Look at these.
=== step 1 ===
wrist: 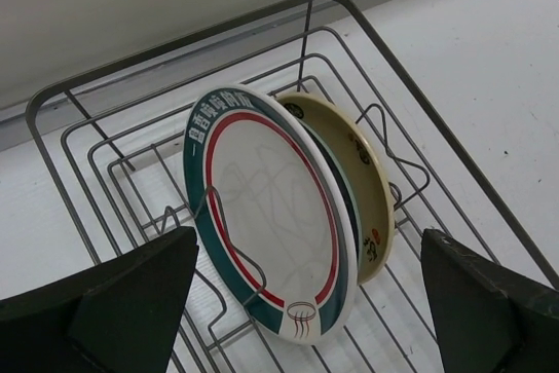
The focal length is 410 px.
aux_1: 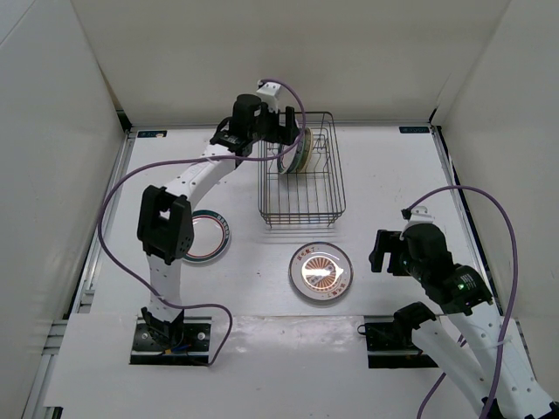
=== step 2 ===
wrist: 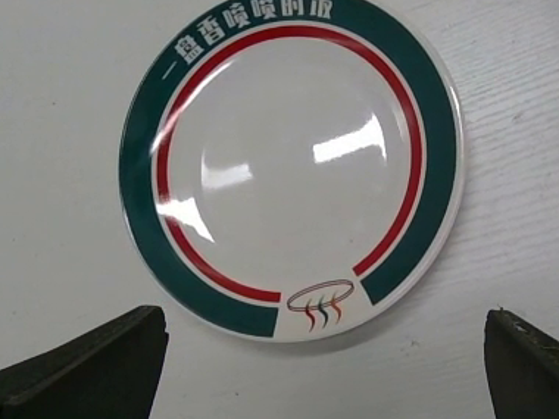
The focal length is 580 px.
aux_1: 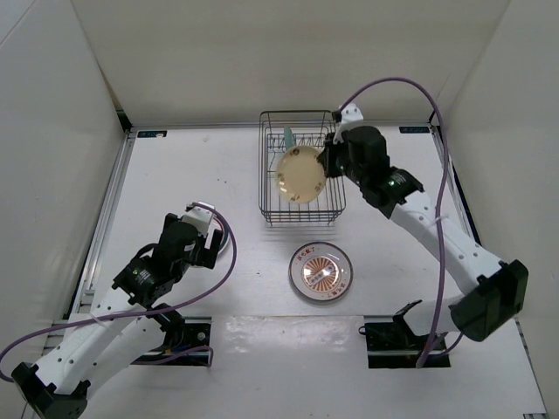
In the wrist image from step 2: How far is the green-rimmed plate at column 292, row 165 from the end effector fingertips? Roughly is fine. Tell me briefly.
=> About 17 centimetres.
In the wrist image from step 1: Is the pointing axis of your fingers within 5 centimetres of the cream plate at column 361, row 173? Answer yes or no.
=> No
